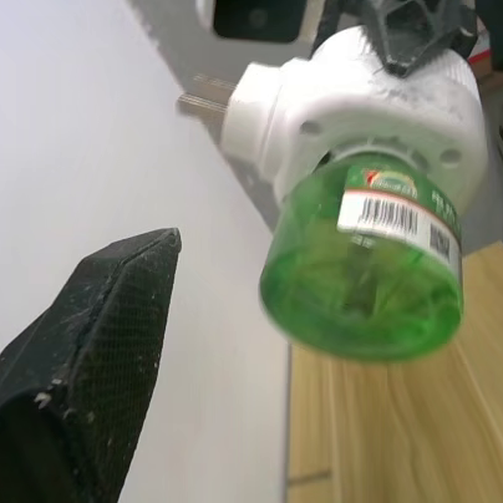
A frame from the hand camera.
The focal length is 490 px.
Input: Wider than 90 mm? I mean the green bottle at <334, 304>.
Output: No.
